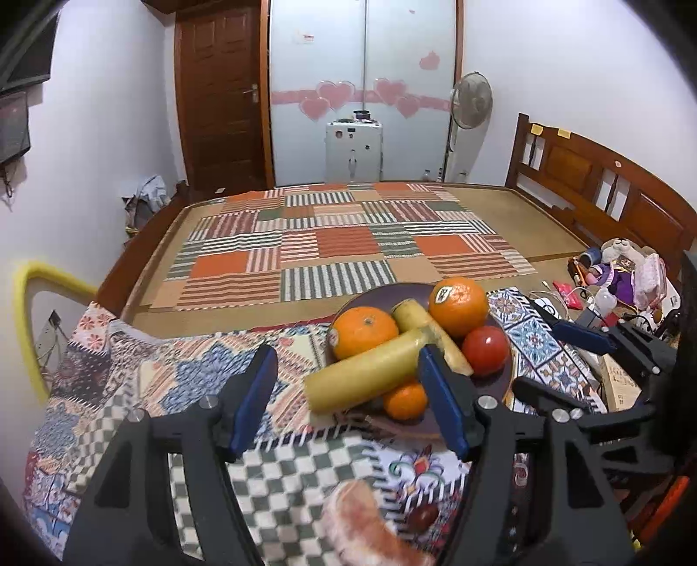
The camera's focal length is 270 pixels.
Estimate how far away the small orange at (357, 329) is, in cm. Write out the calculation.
True size ≈ 6.1 cm
Edges: (329, 343), (389, 315)
Size in the image = √((389 - 329)² + (343 - 315)²) = 66 px
Distance = focal length × true size / size in the image = 270 × 6.1 / 66 = 25.0 cm
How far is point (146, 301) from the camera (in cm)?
58.8
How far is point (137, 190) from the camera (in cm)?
124.0
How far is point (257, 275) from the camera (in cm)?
68.0
